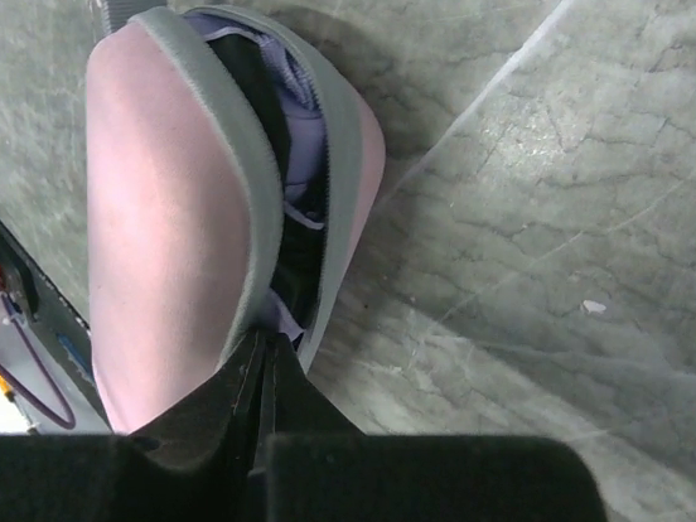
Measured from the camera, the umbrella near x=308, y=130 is 12.3 cm away.
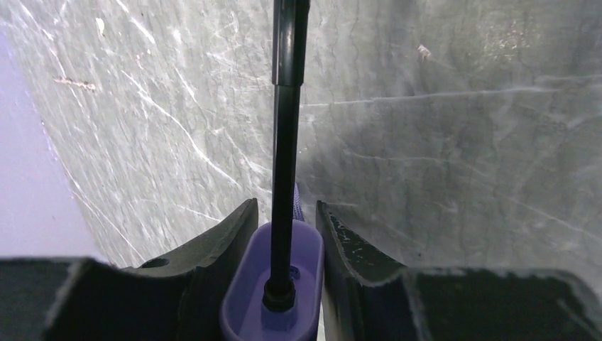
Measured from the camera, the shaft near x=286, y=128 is 8.0 cm away.
